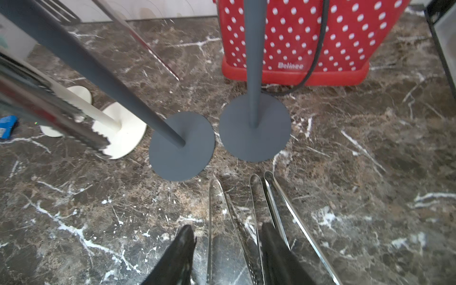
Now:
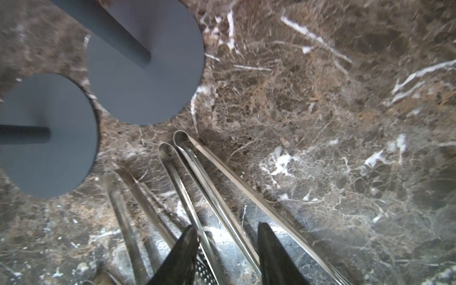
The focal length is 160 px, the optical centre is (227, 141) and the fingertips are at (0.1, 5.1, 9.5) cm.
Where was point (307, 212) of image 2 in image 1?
[341, 263]
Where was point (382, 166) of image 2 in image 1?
[405, 251]
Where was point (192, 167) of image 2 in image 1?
[269, 196]
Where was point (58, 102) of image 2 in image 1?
[196, 129]
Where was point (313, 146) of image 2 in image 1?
[352, 215]
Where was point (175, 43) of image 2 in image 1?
[274, 123]
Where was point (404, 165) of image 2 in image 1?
[424, 257]
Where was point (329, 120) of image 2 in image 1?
[366, 201]
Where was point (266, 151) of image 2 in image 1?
[318, 206]
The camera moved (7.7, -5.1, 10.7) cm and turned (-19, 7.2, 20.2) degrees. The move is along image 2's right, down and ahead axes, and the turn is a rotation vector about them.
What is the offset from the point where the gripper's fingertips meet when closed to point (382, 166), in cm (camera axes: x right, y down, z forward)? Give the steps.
Same point in image 1: (405, 251)
Lens distortion: small, but non-square pixels can throw off triangulation
Depth ≈ 15.9 cm
Right of the camera = (x - centre x) * depth / focal length = (382 - 227) * 15.9 / 160 = 15.4 cm
Down from the camera = (y - centre y) * depth / focal length = (166 - 141) * 15.9 / 160 = 2.5 cm
From the fingertips = (right, down, depth) - fingertips = (15.4, 2.5, 15.9) - (0.1, 5.1, 9.5) = (15.3, -2.6, 6.4) cm
Is that point where the fingertips would close? no
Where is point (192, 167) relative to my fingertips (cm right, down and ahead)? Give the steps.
Same point in image 1: (269, 196)
Lens distortion: small
Corrected for the turn = (269, 196) rotated by (19, -7.2, -20.2) degrees = (253, 128)
Parallax in x = 253 - 192 = 61 px
Pixels from centre = 253 - 227 = 26 px
Depth = (focal length * move right - pixels from centre * move ahead) / parallax = (160 * 7.7 - 26 * 10.7) / 61 = (1232 - 278.2) / 61 = 953.8 / 61 = 15.6 cm
Right of the camera = (x - centre x) * depth / focal length = (192 - 227) * 15.6 / 160 = -3.4 cm
Down from the camera = (y - centre y) * depth / focal length = (167 - 141) * 15.6 / 160 = 2.5 cm
From the fingertips = (right, down, depth) - fingertips = (-3.4, 2.5, 15.6) - (0.1, 5.1, 9.5) = (-3.5, -2.6, 6.1) cm
Is that point where the fingertips would close? no
